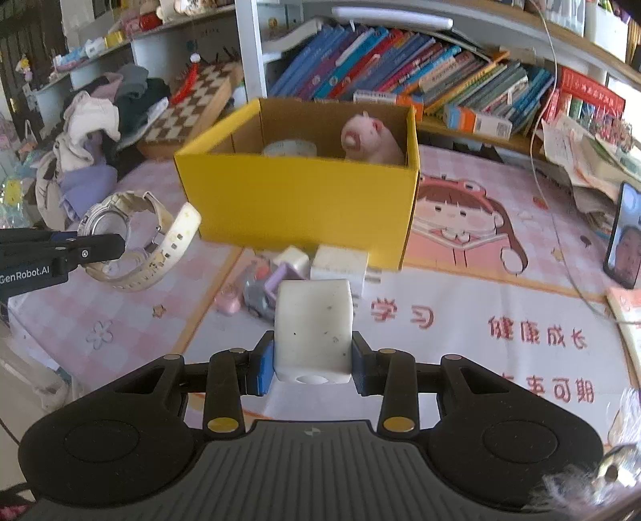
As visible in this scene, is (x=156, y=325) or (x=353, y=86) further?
(x=353, y=86)

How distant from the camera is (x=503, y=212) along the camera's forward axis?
374 millimetres

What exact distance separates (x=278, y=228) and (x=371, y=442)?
0.881 feet

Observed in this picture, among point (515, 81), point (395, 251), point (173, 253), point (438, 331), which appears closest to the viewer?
point (173, 253)

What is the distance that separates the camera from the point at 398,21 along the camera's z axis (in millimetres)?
372

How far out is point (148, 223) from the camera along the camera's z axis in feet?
1.279

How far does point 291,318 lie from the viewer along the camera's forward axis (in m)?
0.136

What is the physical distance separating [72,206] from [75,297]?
0.211 m

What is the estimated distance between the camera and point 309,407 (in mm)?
213

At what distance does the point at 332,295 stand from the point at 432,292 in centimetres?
18.2

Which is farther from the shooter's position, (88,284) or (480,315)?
(88,284)

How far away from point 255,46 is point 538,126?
0.635m

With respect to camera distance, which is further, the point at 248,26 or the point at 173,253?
the point at 248,26

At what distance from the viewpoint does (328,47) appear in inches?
20.46

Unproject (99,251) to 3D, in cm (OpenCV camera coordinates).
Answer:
(-12.0, -0.8, 14.0)

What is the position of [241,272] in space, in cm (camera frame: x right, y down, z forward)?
(-7.3, 0.6, 31.5)

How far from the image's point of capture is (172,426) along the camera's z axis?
52 millimetres

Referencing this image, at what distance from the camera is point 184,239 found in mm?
163

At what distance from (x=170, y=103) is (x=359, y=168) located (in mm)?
565

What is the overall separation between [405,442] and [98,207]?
22.1 centimetres

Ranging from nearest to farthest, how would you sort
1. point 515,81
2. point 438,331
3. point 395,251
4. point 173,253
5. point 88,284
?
point 173,253, point 438,331, point 395,251, point 88,284, point 515,81

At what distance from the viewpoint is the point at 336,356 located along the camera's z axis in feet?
0.409

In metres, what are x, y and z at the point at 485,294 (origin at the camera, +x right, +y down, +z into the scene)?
(0.184, 0.030, 0.275)
